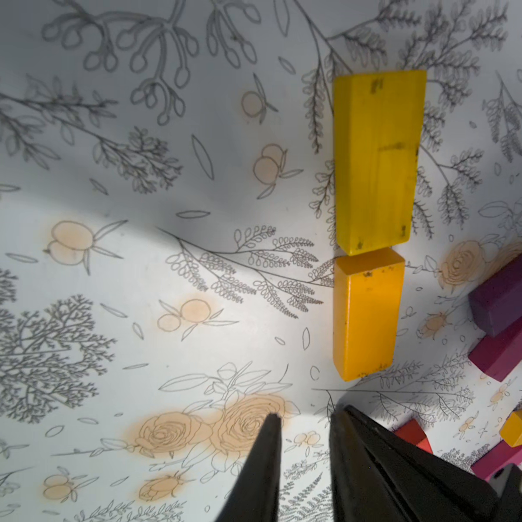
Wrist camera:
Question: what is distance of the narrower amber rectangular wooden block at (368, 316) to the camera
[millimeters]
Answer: about 133 mm

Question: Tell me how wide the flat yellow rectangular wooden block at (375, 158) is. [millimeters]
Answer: about 31 mm

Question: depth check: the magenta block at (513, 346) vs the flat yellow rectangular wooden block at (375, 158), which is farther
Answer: the magenta block

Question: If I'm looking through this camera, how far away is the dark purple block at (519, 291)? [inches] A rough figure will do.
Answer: about 7 in

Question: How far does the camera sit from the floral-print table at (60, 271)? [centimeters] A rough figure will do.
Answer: about 10 cm

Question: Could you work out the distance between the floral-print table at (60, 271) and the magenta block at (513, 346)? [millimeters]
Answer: about 242 mm

